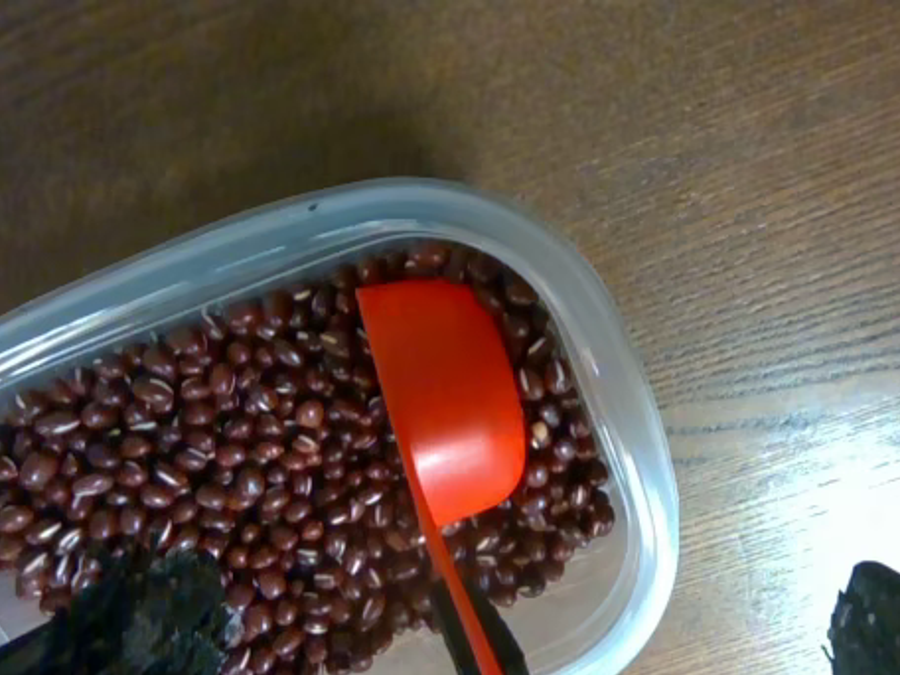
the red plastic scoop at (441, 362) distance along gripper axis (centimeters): 5.6
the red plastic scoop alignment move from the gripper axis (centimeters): left by 2.2, then up by 1.1
